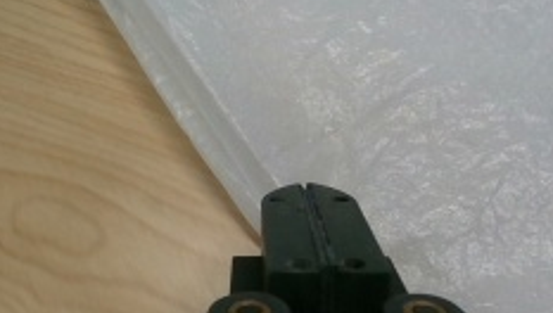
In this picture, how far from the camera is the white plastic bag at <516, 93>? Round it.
13 centimetres
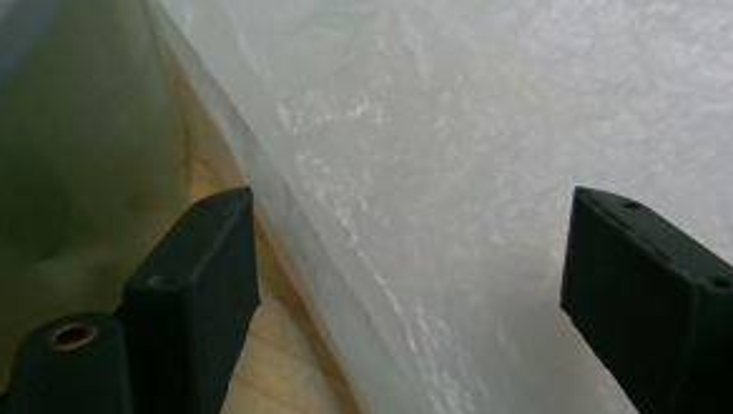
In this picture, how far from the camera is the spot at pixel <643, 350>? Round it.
7 centimetres
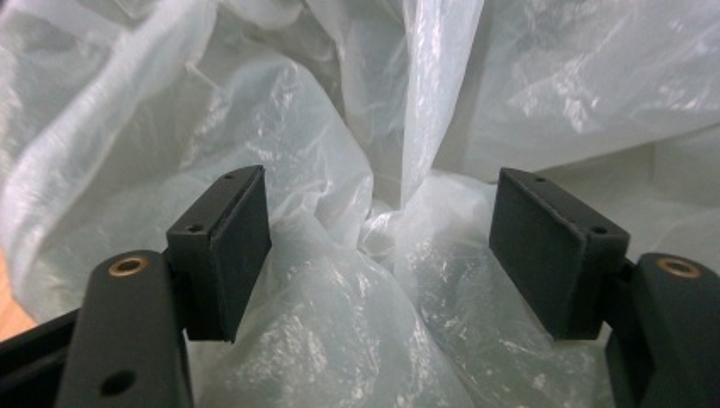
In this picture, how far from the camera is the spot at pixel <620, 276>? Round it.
7 centimetres
